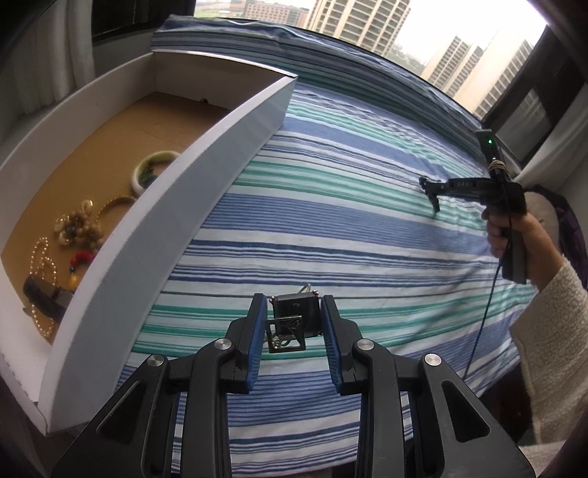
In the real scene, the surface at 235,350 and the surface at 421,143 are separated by 64 centimetres, point to point.
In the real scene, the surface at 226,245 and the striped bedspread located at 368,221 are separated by 19 centimetres, point to point.
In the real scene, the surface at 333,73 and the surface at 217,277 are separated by 58 centimetres, point to point.
